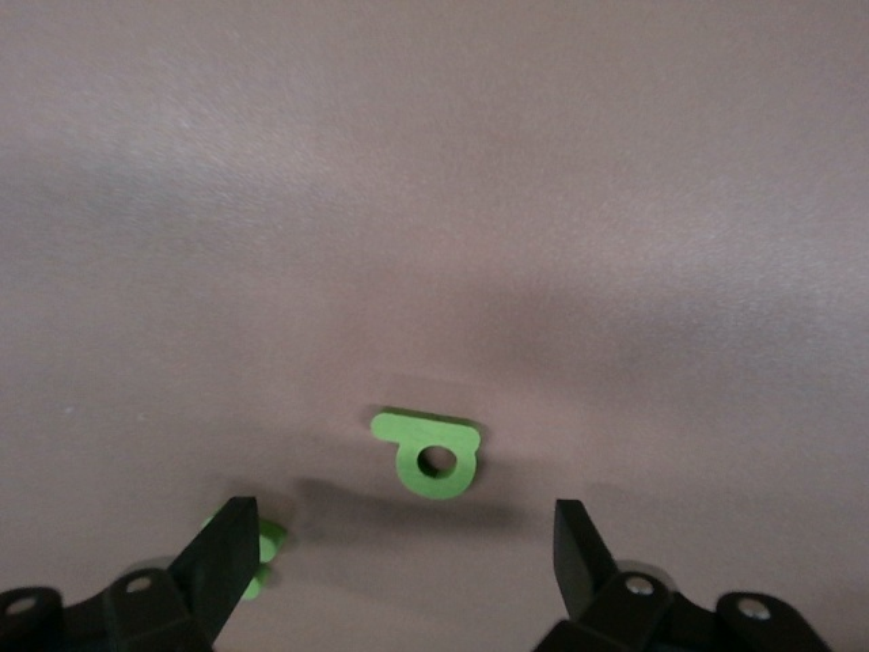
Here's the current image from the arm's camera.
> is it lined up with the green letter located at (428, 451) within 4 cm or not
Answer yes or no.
yes
